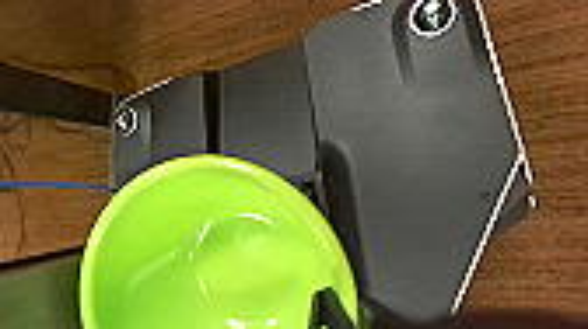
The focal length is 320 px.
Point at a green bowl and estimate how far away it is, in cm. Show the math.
Pixel: (215, 250)
Edge pixels: (89, 241), (337, 241)
Apparent size = 337 - 89 = 248 px
Actual size ≈ 11.9 cm
Distance = focal length · actual size / apparent size = 320 · 11.9 / 248 = 15.4 cm
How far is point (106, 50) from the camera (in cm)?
93.5
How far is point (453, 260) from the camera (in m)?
0.35
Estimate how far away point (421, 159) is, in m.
0.38
